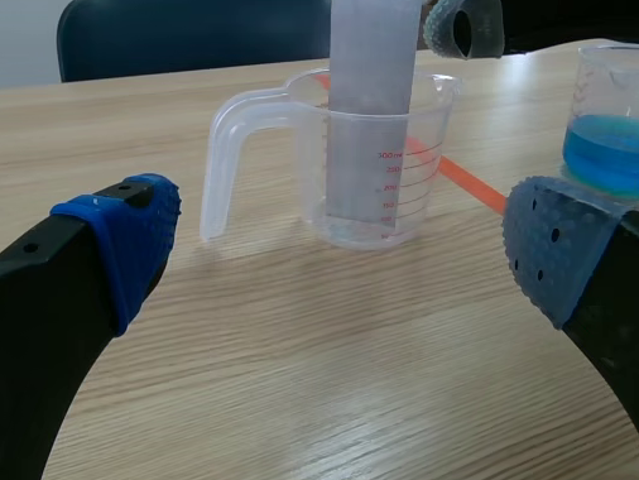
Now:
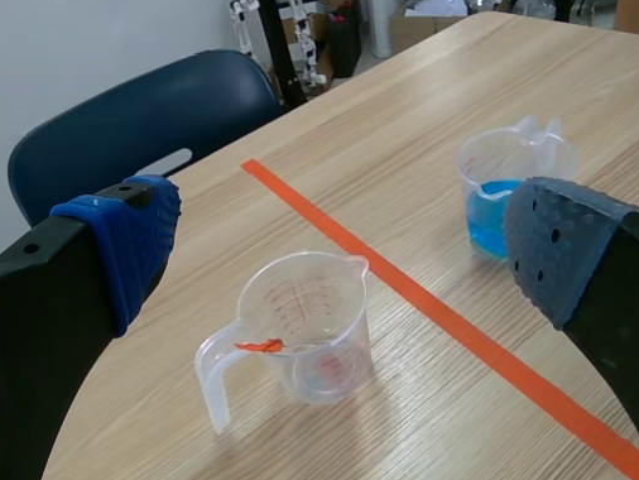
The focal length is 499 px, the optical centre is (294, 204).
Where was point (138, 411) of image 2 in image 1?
hidden
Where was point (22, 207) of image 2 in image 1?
[61, 61]
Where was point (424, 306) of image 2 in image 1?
[494, 204]
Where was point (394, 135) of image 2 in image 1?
[479, 88]
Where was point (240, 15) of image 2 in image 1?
hidden
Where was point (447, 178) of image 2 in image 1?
[537, 125]
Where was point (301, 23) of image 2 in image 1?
hidden
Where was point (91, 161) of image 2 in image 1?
[147, 42]
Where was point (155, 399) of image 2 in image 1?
hidden
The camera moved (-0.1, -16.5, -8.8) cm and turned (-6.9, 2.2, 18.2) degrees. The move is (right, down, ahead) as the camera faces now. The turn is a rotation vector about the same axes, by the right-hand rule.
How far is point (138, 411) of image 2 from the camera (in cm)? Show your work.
Match in image 1: hidden, so can't triangulate
Depth by eye: about 40.6 cm
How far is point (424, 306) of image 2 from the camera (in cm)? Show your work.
Match in image 1: (494, 204)
Lens distortion: small
Without the rotation = (494, 204) rotated by (6.9, -2.2, -18.2) degrees = (456, 85)
Shift in y = 85 - 306 = -221 px
Pixels from centre = 85 - 204 = -119 px
Depth = (focal length * move down - pixels from centre * move ahead) / shift = (499 * (-16.5) - (-119) * (-8.8)) / (-221) = (-8233.5 - 1047.2) / (-221) = -9280.7 / (-221) = 42.0 cm
